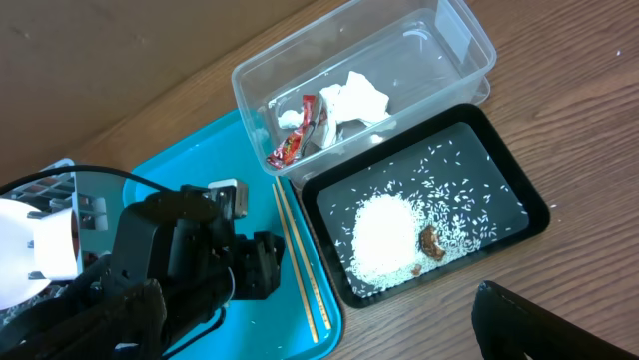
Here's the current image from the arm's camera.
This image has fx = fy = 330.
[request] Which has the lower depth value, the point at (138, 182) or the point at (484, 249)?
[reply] point at (484, 249)
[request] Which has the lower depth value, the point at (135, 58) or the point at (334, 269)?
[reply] point at (334, 269)
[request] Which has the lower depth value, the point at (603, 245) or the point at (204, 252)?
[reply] point at (204, 252)
